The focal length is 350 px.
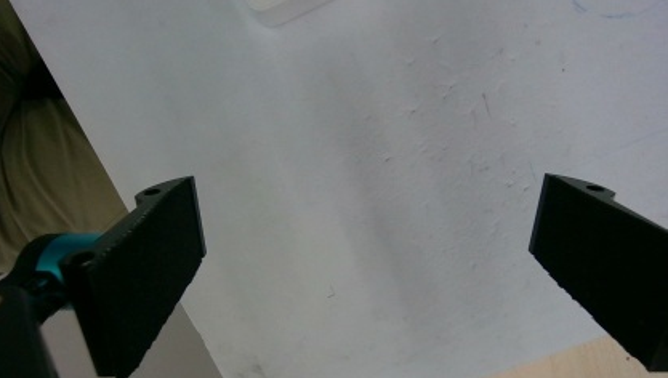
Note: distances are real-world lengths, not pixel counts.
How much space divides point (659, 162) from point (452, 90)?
0.134 metres

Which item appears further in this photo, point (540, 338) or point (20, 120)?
point (20, 120)

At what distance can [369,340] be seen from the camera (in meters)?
0.238

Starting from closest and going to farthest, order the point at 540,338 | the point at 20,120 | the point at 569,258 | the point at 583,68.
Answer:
the point at 569,258, the point at 583,68, the point at 540,338, the point at 20,120

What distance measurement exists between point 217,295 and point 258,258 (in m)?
0.040

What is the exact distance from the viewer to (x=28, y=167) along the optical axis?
0.357 meters

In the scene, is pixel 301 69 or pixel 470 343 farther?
pixel 470 343

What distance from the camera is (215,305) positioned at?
0.236 metres

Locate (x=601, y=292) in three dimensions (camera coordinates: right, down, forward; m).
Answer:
(0.059, 0.023, 0.076)

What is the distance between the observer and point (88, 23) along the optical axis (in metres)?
0.205

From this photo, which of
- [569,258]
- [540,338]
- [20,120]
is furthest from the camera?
[20,120]

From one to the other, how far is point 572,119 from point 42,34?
32.3cm

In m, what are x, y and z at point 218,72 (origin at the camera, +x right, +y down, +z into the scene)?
(-0.070, -0.070, 0.209)

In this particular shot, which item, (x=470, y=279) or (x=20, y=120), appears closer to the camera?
(x=470, y=279)

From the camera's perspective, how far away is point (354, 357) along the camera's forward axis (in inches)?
9.48

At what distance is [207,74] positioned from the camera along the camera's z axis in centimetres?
20.9

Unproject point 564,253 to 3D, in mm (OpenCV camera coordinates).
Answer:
(58, 16, 87)

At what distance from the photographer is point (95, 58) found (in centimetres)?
20.9

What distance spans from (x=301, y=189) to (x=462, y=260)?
113mm

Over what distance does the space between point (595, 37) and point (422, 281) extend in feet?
0.581

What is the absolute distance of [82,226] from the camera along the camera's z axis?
0.356 metres

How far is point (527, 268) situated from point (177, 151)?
23.7cm

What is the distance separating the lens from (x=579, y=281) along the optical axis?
8.2cm
